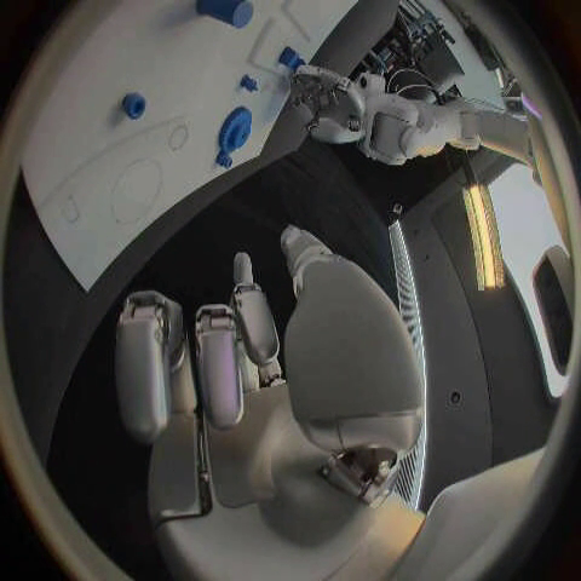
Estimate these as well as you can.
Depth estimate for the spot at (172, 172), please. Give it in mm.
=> 150 mm
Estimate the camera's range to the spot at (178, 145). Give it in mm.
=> 131 mm
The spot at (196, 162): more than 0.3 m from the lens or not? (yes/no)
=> no
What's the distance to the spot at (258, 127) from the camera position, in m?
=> 0.256 m
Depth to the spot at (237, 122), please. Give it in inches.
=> 7.0 in
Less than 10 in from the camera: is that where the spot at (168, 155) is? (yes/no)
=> yes
